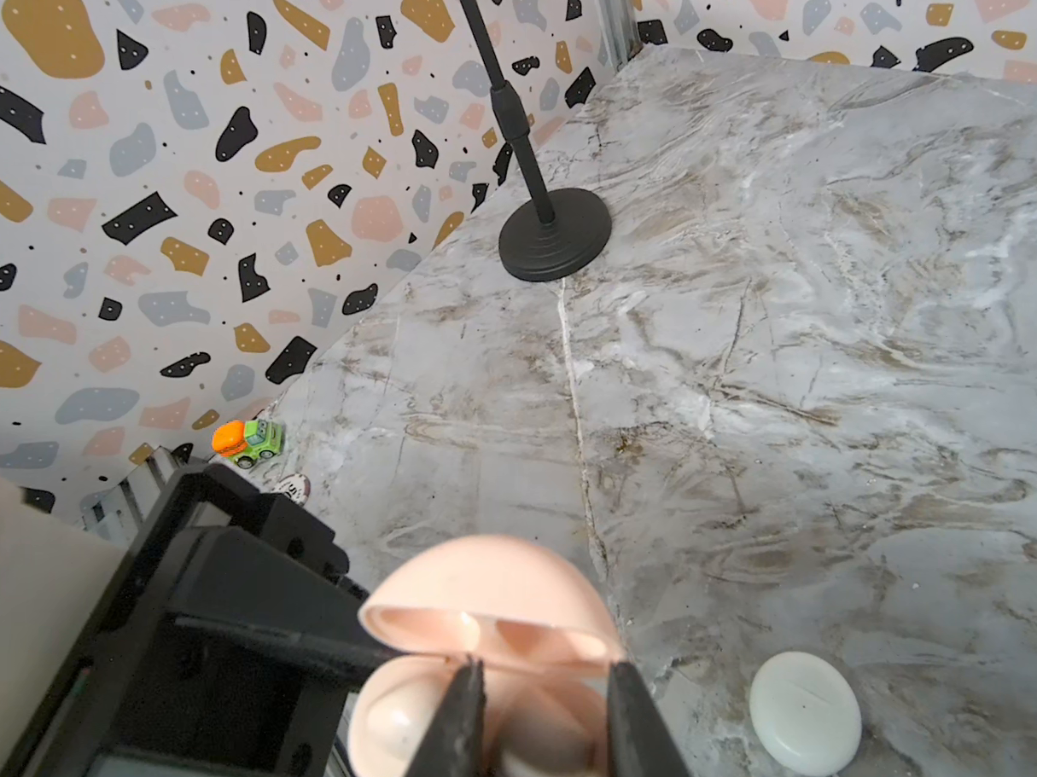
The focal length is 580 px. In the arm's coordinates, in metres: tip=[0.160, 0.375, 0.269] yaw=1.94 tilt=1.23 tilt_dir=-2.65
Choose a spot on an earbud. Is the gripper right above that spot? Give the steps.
Earbud: pixel (541, 734)
Where the gripper would land: (545, 700)
Error right in the picture ≈ -0.001 m
Error up in the picture ≈ -0.005 m
Picture right, in the arm's axes = (cos(yaw), sin(yaw)) = (cos(1.94), sin(1.94)) = (-0.361, 0.933)
Picture up, in the arm's axes = (-sin(yaw), cos(yaw)) = (-0.933, -0.361)
Move = error right × picture right + error up × picture up = -0.001 × (-0.361, 0.933) + (-0.005) × (-0.933, -0.361) = (0.005, 0.001) m
Goal = tip + move = (0.160, 0.375) + (0.005, 0.001) = (0.165, 0.376) m
Length of the move = √(0.005² + 0.001²) = 0.005 m
Lined up (within 0.02 m)? 0.005 < 0.02, so yes
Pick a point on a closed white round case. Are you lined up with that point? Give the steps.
Closed white round case: pixel (807, 713)
Where the gripper would land: (545, 700)
Error right in the picture ≈ 0.053 m
Error up in the picture ≈ 0.043 m (measured in the arm's xy plane; from this camera angle, the point appears below the landing spot)
Picture right, in the arm's axes = (cos(yaw), sin(yaw)) = (cos(1.94), sin(1.94)) = (-0.361, 0.933)
Picture up, in the arm's axes = (-sin(yaw), cos(yaw)) = (-0.933, -0.361)
Move = error right × picture right + error up × picture up = 0.053 × (-0.361, 0.933) + 0.043 × (-0.933, -0.361) = (-0.059, 0.034) m
Goal = tip + move = (0.160, 0.375) + (-0.059, 0.034) = (0.101, 0.409) m
Length of the move = √((-0.059)² + 0.034²) = 0.068 m
Lined up (within 0.02 m)? 0.068 ≥ 0.02, so no
